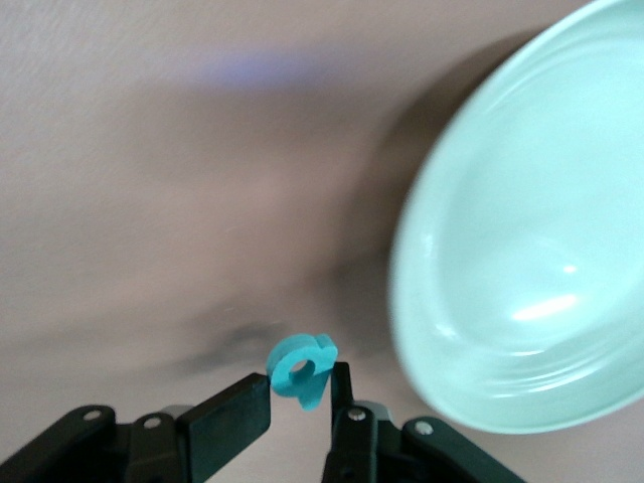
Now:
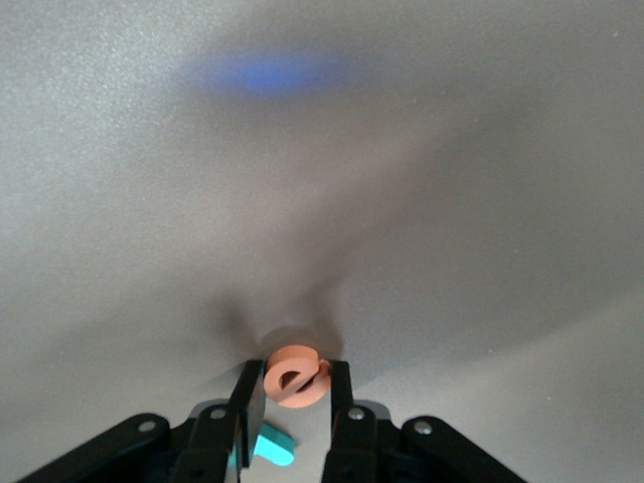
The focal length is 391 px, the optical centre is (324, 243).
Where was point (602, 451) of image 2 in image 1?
out of view
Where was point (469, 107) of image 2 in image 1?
[111, 337]
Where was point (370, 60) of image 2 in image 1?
[19, 299]
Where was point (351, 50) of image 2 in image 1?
[1, 290]
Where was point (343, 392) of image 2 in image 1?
on the gripper
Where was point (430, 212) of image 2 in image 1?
[81, 402]
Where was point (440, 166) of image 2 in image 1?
[88, 373]
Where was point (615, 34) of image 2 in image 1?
[229, 308]
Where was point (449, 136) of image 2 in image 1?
[95, 354]
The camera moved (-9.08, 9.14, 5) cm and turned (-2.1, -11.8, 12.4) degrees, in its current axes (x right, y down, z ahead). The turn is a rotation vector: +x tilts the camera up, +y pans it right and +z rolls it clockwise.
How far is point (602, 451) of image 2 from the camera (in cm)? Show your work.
Match in image 1: out of view, so can't triangulate
Depth by eye ≈ 19.9 cm
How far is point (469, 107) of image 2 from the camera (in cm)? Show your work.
Match in image 1: (111, 337)
Lens distortion: small
Corrected for the turn = (111, 337) rotated by (2.1, 11.8, -12.4) degrees = (228, 347)
Parallax in x = 228 - 469 = -241 px
Pixels from centre = 228 - 324 = -96 px
Depth = (focal length · move right - pixels from centre · move ahead) / parallax = (391 · (-9.08) - (-96) · 5) / (-241) = (-3550.28 - (-480)) / (-241) = -3070.28 / (-241) = 12.7 cm
